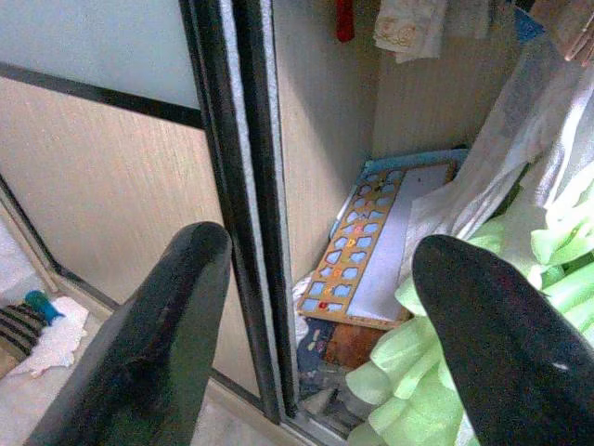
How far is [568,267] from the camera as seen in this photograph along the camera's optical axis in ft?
1.285

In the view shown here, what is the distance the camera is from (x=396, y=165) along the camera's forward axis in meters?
0.858

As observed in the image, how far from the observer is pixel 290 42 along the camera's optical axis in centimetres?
52.7

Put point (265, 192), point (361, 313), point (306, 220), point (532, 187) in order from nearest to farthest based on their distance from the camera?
point (532, 187)
point (265, 192)
point (361, 313)
point (306, 220)

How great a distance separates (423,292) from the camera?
101mm

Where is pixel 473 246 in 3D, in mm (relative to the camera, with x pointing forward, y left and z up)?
(86, -39, -6)

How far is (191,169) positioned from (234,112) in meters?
0.124

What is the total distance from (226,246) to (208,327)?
0.023 meters

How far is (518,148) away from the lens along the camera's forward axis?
41.5 cm

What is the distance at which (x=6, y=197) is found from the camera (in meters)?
0.974

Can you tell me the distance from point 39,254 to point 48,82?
0.739 m

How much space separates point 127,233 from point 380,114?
0.581 m

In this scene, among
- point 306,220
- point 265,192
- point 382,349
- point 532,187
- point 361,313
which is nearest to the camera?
point 532,187

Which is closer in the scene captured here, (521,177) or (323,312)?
(521,177)

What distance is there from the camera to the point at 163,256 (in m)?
0.081

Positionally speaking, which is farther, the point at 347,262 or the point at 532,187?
the point at 347,262

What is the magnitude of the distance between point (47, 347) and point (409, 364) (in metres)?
0.999

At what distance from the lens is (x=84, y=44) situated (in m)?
0.453

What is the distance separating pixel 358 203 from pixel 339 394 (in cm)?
39.7

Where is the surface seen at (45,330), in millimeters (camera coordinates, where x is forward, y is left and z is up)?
(1072, 727, -309)

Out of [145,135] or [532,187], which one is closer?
[532,187]

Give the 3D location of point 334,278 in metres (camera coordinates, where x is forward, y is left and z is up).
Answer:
(0.713, -0.064, -0.106)

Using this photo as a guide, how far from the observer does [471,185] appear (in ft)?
1.737
